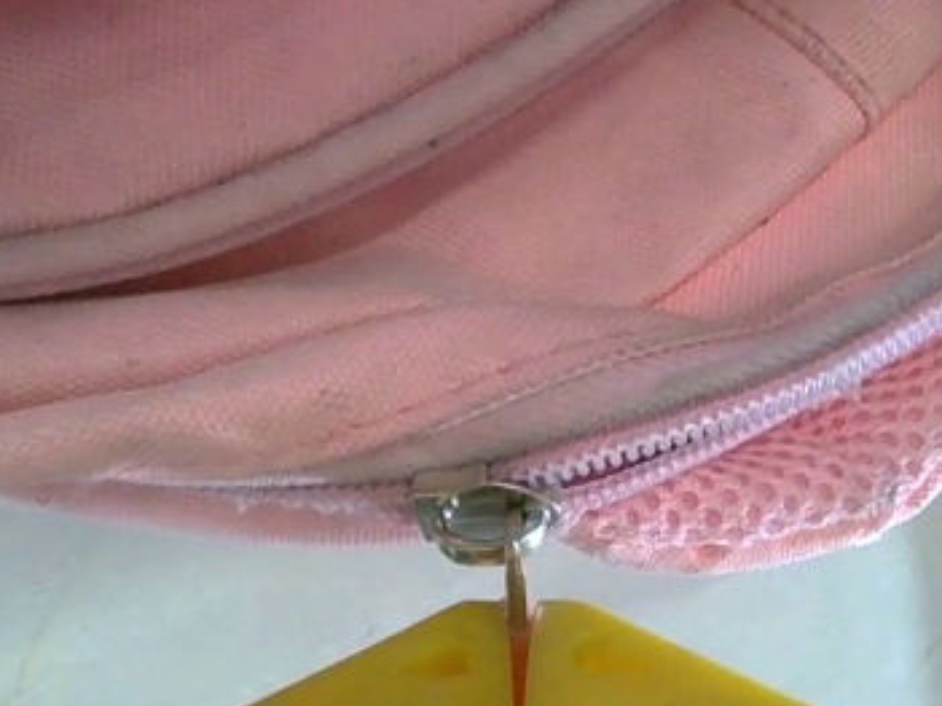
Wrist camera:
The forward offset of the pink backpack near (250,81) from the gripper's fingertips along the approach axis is 4.1 cm.
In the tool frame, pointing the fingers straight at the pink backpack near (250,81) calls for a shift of 2.9 cm to the left and 4.0 cm up.
